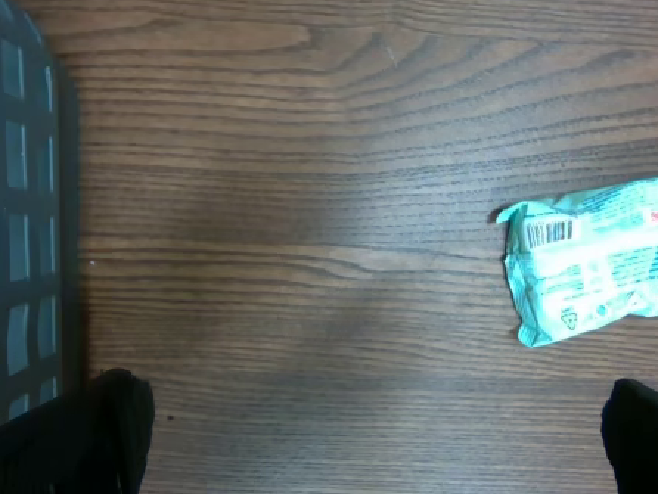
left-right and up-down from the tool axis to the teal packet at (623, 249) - 13 centimetres to the right, then 5 centimetres down.
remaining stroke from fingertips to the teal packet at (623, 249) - 15 centimetres.
